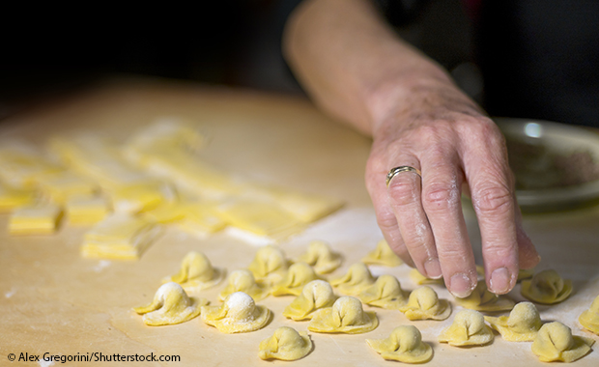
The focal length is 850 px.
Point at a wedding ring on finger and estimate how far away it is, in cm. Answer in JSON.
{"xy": [399, 171], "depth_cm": 49.1}
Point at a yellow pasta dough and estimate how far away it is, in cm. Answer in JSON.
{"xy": [170, 306], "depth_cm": 50.3}
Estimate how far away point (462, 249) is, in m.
0.471
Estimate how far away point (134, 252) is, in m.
0.588
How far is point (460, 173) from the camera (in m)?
0.492
